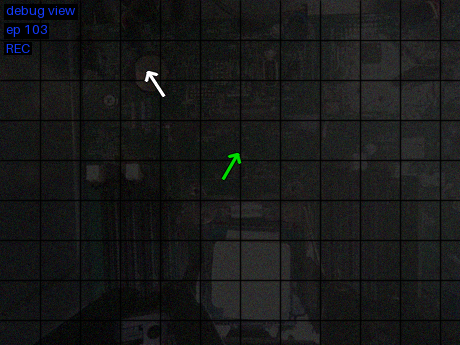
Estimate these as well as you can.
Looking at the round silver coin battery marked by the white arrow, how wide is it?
0.024 m.
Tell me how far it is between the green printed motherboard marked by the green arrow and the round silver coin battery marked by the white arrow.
0.067 m.
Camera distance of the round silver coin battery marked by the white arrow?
0.156 m.
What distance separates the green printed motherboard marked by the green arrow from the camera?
0.162 m.
